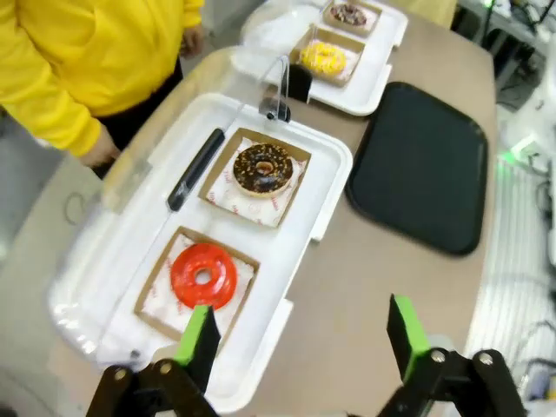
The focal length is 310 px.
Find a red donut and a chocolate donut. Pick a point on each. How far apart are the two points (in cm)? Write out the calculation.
Red donut: at (201, 256), depth ~ 40.9 cm
Chocolate donut: at (263, 168), depth ~ 47.7 cm
Gap in the image plane ~ 15.1 cm
Depth gap = 47.7 - 40.9 = 6.8 cm
Total distance = sqrt(gap in the image plane**2 + depth gap**2) = sqrt(15.1**2 + 6.8**2) = 16.6 cm
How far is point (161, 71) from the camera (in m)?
0.547
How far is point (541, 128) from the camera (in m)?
0.646
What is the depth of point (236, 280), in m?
0.414
